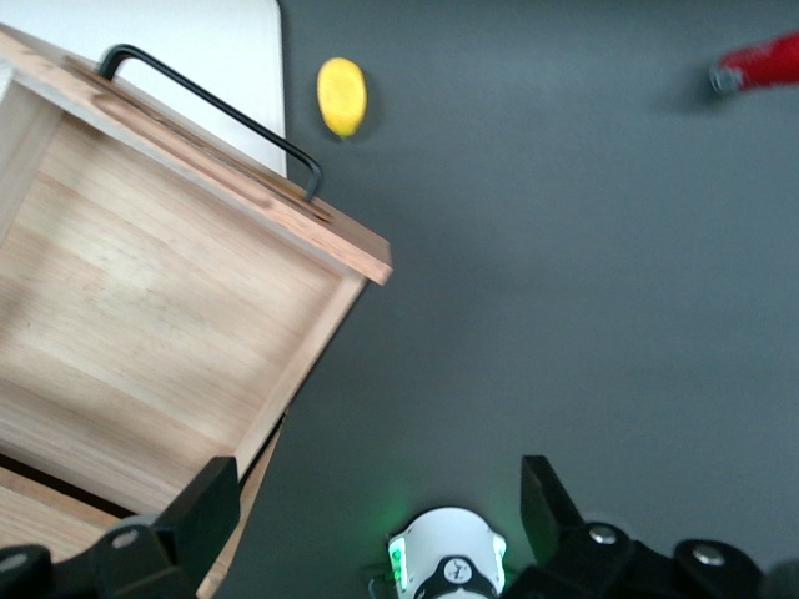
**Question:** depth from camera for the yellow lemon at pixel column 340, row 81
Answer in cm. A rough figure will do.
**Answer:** 54 centimeters

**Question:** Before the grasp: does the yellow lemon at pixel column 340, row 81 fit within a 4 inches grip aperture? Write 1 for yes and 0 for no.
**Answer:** 1

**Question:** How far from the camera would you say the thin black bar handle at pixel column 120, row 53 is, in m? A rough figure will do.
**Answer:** 0.34 meters

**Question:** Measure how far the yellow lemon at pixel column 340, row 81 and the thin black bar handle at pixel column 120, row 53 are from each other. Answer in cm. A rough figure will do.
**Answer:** 25 centimeters

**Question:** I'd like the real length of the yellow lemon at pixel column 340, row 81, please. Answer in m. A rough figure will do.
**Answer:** 0.09 meters

